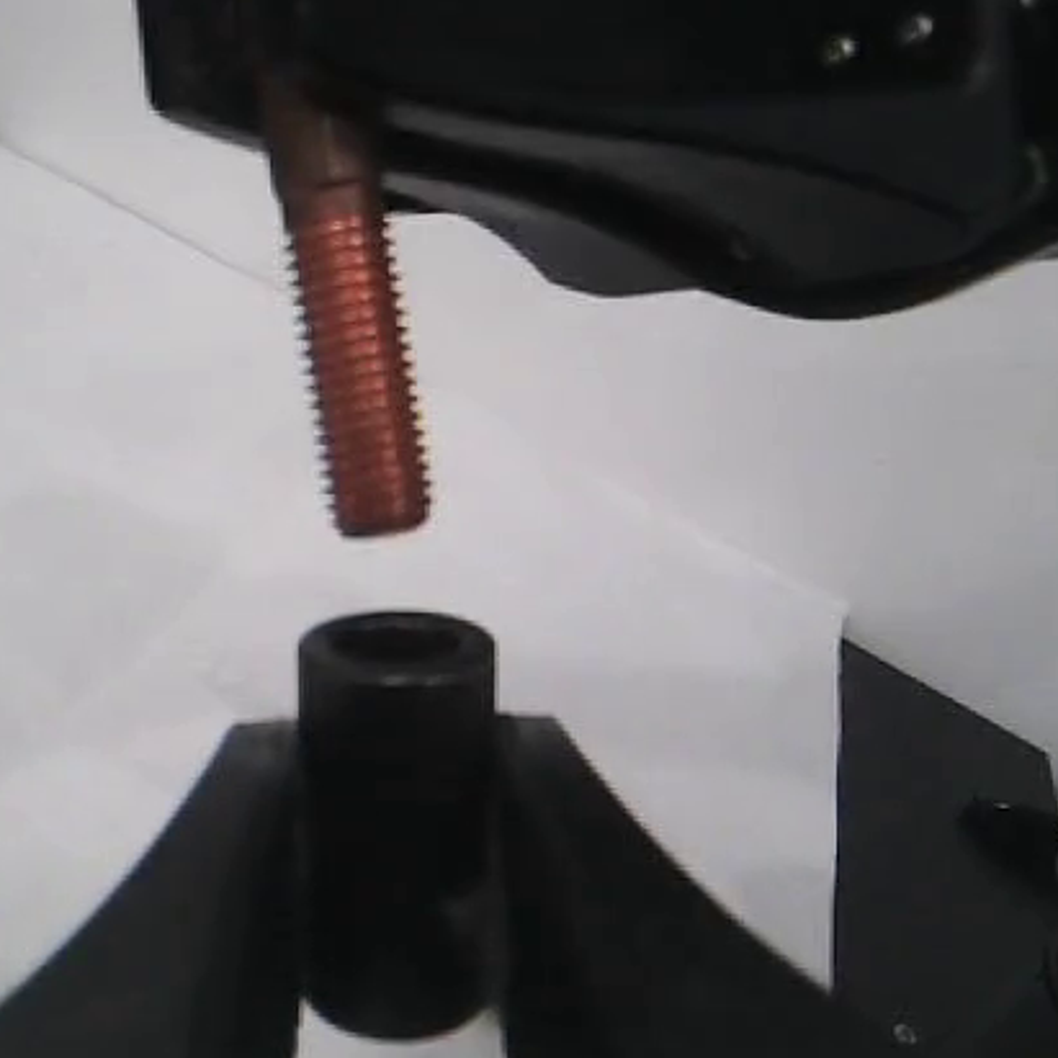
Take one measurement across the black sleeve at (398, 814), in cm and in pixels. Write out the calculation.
Physical span ≈ 3.6 cm
Edges: (395, 613), (402, 1040)
Apparent span = sqrt((402 - 395)^2 + (1040 - 613)^2) = 427 px
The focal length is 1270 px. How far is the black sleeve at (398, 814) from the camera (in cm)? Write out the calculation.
Depth = focal length * physical span / apparent span = 1270 * 3.6 / 427 = 10.7 cm
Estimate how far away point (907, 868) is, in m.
0.55
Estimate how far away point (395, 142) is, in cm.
10.5
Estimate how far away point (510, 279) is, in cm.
66.6
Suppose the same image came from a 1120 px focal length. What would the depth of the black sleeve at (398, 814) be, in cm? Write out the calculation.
Depth = focal length * physical span / apparent span = 1120 * 3.6 / 427 = 9.4 cm
